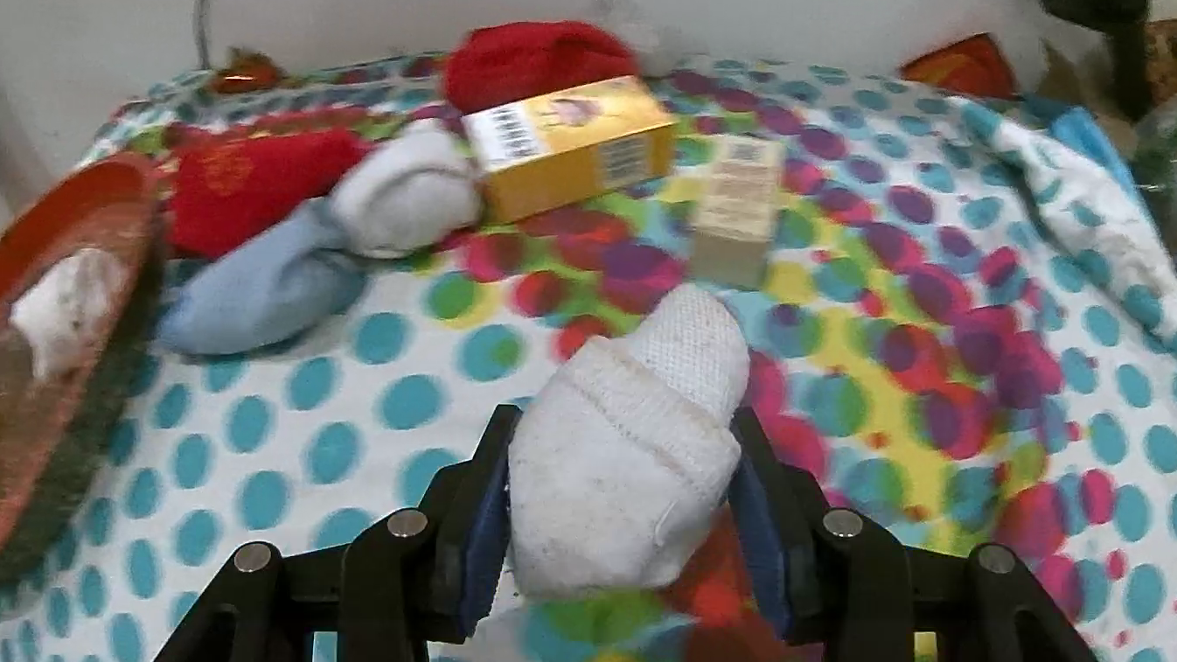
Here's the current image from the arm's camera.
Edge to edge, how wide is the white sock at <623, 456> (cm)? A rough figure will do.
=> 4 cm.
Depth-wise, the dotted cloth or the yellow medicine box at <555, 149>: which comes first?
=> The dotted cloth.
depth from camera for the white sock at <623, 456>
In cm, please. A rough figure will do.
=> 9 cm.
